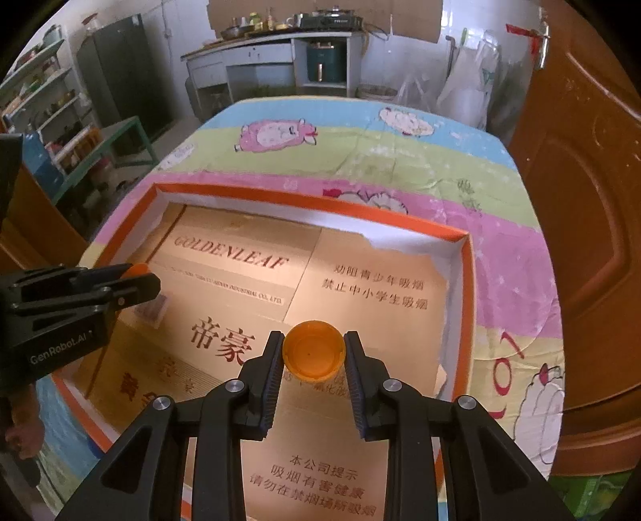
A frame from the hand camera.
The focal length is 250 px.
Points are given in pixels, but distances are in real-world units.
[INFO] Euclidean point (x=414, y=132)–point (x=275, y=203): 25.2 centimeters
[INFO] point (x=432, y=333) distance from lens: 14.6 centimeters
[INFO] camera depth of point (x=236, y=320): 16.0 centimeters
